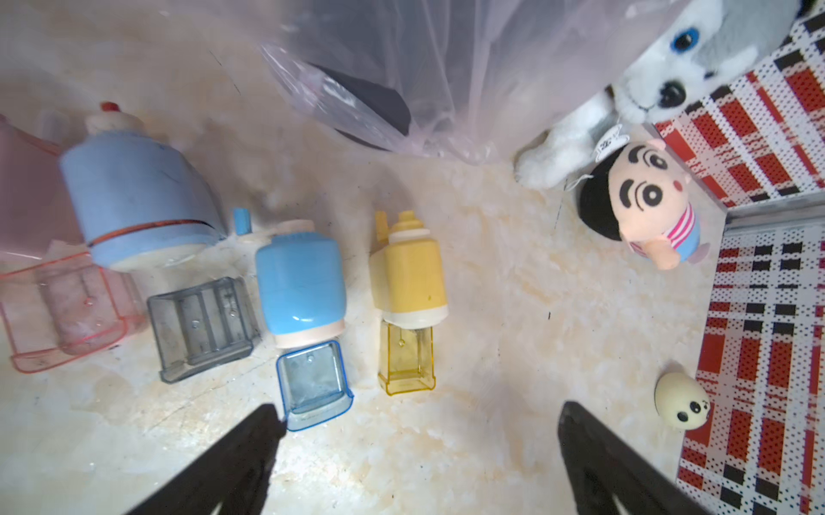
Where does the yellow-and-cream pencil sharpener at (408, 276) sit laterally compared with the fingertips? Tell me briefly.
Just about 0.6 cm left.
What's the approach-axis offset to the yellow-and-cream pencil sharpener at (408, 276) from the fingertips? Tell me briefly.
Looks like 12.7 cm.
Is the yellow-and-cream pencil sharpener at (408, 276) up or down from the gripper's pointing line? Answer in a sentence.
Move down.
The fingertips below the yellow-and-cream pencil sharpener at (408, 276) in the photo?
Yes.
